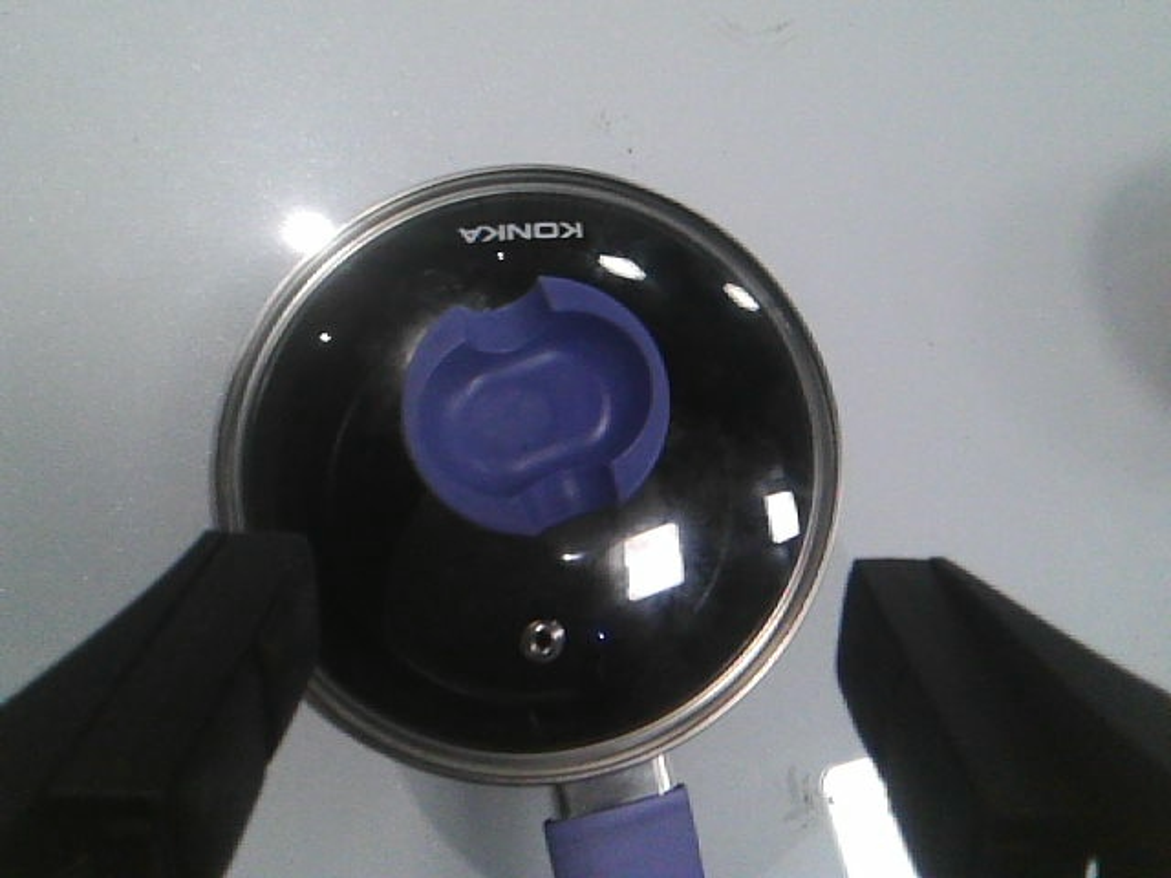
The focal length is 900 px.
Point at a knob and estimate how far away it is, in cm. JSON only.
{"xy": [533, 406], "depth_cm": 19.9}
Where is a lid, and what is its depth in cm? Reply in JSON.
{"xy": [529, 467], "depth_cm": 19.6}
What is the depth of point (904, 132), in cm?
37.5
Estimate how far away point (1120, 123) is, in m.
0.380
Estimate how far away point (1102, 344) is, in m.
0.356
